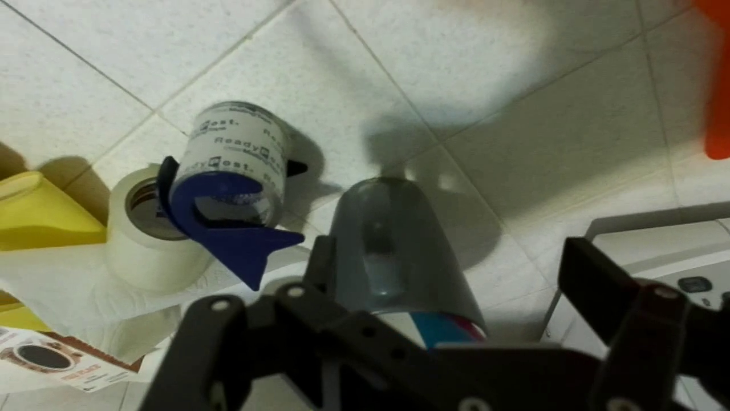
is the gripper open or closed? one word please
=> open
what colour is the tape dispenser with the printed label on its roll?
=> dark blue
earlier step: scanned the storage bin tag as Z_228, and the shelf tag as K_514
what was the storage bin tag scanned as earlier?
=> the storage bin tag was scanned as Z_228.
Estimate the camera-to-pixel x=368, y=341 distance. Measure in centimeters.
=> 8.8
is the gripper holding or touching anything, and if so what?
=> maybe a grey, rounded object
